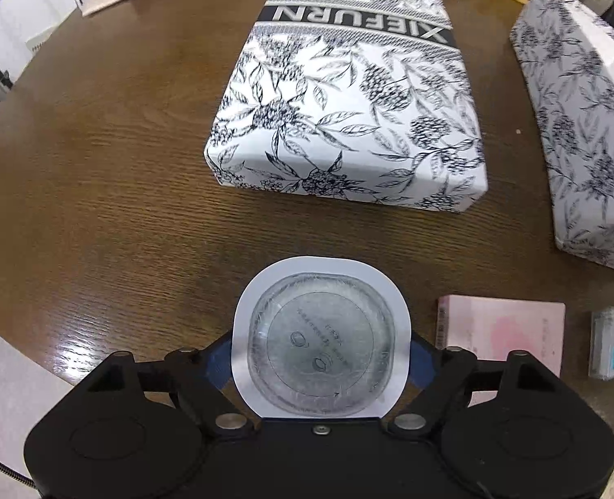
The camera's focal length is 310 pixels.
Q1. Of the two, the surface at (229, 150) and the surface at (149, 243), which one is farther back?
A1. The surface at (149, 243) is more distant.

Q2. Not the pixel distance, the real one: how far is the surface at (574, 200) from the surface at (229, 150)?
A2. Around 23.2 cm.

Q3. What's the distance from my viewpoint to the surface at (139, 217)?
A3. About 19.4 cm from the camera.

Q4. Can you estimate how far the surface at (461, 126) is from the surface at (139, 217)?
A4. It's about 22.6 cm.

